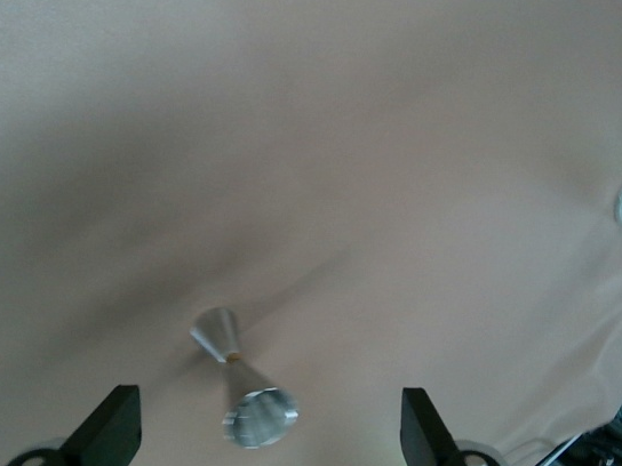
Next: point <519, 398> or point <9, 144>, which is closer to the camera? Point <9, 144>
Next: point <463, 371> or point <135, 162>, which is closer to the camera? Point <135, 162>
Next: point <13, 21> or point <593, 63>, which is closer to the camera? Point <13, 21>
what depth is point <347, 266> at
Give it in centimetres. Approx. 43.2 cm
